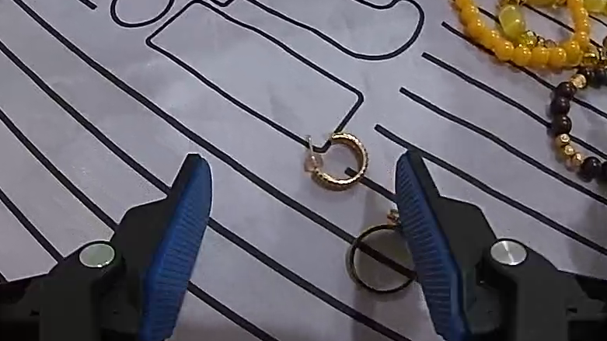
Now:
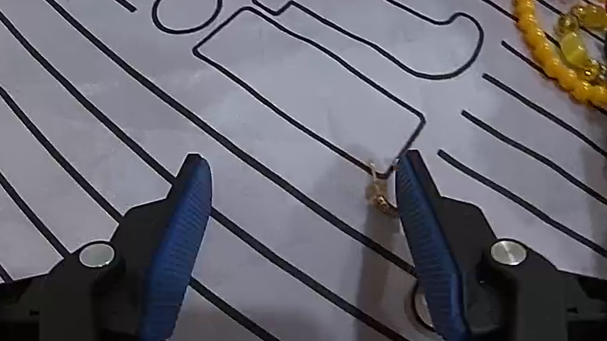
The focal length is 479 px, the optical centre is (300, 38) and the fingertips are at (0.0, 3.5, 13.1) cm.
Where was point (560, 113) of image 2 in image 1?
[499, 86]
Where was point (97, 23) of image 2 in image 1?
[63, 22]
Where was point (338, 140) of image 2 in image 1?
[279, 119]
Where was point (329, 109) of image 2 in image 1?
[271, 90]
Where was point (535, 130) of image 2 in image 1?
[473, 103]
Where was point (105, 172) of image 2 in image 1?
[70, 157]
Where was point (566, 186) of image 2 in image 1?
[506, 157]
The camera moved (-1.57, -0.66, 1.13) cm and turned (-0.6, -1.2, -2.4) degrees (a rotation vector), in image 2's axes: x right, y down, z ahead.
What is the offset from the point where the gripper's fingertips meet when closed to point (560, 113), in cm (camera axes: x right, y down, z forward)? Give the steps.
Same point in image 1: (499, 86)
Lens distortion: too large to triangulate
Estimated depth ≈ 15.2 cm
Right of the camera ≈ 9.3 cm
Down from the camera ≈ 2.7 cm
From the fingertips = (right, down, depth) - fingertips = (9.3, 2.7, 15.2) - (0.0, 3.5, 13.1) = (9.3, -0.8, 2.1) cm
Would the fingertips close on that exact spot? no
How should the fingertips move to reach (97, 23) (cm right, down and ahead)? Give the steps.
Same point in image 1: (63, 22)
Lens distortion: too large to triangulate
Estimated depth ≈ 16.1 cm
Right of the camera ≈ -7.3 cm
Down from the camera ≈ -0.5 cm
From the fingertips = (right, down, depth) - fingertips = (-7.3, -0.5, 16.1) - (0.0, 3.5, 13.1) = (-7.3, -4.0, 3.0) cm
Would the fingertips close on that exact spot? no
